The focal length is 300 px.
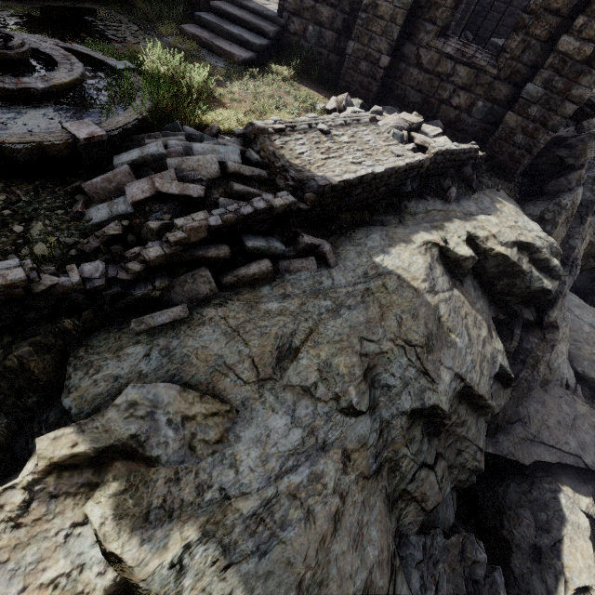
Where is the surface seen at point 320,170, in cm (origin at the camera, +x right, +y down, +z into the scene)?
(40, -221, 518)

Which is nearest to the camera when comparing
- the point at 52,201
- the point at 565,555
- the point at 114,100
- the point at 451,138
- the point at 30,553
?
the point at 30,553

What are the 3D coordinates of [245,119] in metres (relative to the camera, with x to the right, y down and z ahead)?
(-1.15, -3.97, 6.64)

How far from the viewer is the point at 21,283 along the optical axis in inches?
101

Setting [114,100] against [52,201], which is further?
[114,100]

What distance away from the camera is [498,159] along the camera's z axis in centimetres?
885

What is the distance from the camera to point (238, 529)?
2.53 metres

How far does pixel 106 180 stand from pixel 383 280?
4.33 meters

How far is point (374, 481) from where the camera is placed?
3561mm

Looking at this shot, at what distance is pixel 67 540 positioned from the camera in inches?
93.7

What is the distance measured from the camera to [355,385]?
3.59 metres

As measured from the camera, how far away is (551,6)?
6922 mm

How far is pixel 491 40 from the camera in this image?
18625mm

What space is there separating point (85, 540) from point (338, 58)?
12.4m

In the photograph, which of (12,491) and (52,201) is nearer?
(12,491)

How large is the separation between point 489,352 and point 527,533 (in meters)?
5.02

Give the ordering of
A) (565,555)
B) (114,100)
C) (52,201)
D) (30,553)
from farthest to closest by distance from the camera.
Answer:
(565,555)
(114,100)
(52,201)
(30,553)

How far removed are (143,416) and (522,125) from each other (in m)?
11.0

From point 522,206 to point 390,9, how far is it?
684cm

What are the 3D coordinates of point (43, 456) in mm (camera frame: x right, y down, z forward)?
(-2063, 1286, 2414)

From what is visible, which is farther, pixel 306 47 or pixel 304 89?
pixel 306 47

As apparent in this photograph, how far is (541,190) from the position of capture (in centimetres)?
963

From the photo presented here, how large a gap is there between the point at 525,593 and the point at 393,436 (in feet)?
20.7
